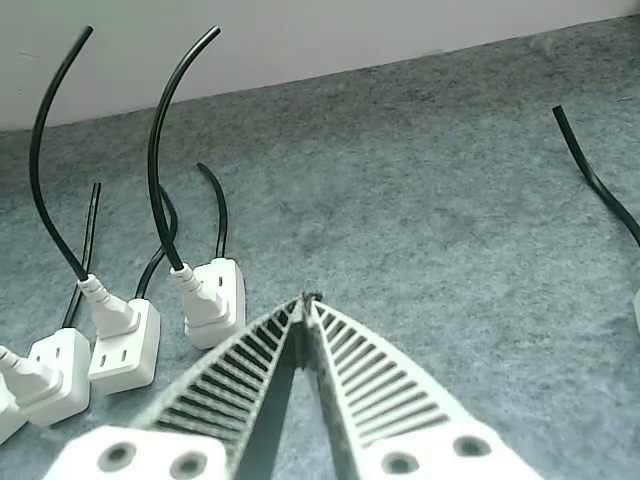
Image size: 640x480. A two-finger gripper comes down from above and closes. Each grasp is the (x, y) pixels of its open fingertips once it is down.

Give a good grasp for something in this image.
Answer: [[524, 148], [604, 142]]

